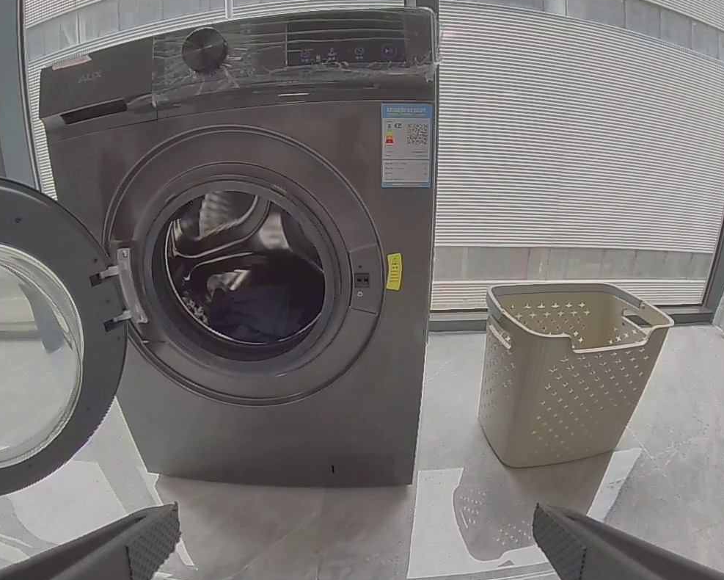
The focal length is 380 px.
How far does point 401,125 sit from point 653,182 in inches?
54.29

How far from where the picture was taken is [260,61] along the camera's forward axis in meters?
0.438

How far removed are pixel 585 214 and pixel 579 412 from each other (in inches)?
35.80

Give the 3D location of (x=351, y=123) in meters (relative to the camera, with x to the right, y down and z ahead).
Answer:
(-0.012, -0.216, 0.476)

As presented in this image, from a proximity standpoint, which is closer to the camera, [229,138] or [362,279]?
[229,138]

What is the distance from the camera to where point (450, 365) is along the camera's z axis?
3.883 feet

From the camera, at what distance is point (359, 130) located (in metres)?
0.479

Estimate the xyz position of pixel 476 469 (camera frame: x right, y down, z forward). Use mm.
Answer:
(260, 398, 780)

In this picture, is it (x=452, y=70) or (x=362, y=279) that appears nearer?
(x=362, y=279)

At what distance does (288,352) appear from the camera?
1.999 ft

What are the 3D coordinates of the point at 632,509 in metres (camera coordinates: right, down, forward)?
(0.581, 0.453, 0.627)

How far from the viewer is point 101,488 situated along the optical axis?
2.240 ft

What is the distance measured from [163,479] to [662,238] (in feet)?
6.393

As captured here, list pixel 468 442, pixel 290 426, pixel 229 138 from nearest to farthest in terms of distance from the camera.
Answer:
pixel 229 138
pixel 290 426
pixel 468 442

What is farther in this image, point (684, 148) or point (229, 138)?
point (684, 148)

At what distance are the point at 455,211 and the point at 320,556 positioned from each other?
111.1 cm

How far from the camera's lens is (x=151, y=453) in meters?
0.702

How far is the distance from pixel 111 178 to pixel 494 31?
117.8 centimetres

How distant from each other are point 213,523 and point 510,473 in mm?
643

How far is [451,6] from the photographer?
102.2 cm

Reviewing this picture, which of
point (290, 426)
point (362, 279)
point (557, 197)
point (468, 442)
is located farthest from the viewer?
point (557, 197)

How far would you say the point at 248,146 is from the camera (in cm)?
48.8

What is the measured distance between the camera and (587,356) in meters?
0.652
